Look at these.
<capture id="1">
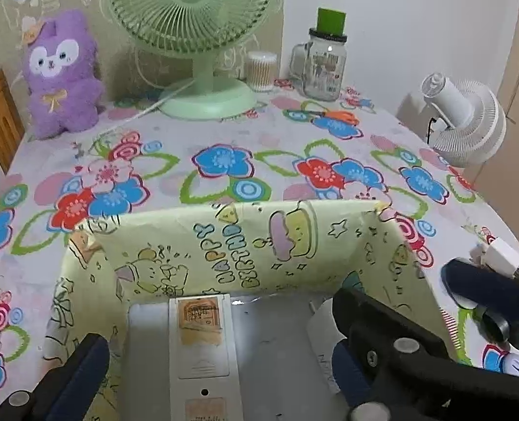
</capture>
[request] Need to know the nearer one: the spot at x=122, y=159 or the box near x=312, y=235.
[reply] the box near x=312, y=235
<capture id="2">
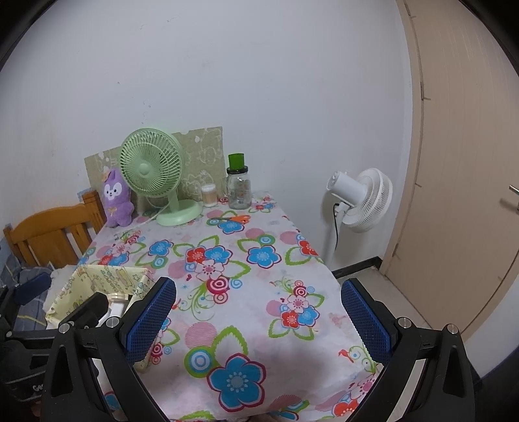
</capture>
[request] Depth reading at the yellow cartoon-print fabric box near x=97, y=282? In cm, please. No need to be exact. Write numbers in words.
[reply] thirty-one centimetres
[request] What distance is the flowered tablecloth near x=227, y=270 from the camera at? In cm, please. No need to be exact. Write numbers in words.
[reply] forty-three centimetres
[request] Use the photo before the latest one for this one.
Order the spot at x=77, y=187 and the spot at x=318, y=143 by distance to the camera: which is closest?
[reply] the spot at x=77, y=187
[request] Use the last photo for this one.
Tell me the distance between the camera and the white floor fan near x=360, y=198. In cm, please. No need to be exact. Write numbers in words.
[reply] seventy-three centimetres
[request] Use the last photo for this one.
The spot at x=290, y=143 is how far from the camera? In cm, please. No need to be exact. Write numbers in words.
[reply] seventy-six centimetres
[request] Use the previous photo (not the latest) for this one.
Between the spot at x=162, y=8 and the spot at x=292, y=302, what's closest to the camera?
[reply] the spot at x=292, y=302
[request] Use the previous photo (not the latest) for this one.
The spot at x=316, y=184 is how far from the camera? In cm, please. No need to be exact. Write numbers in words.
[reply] thirty-five centimetres
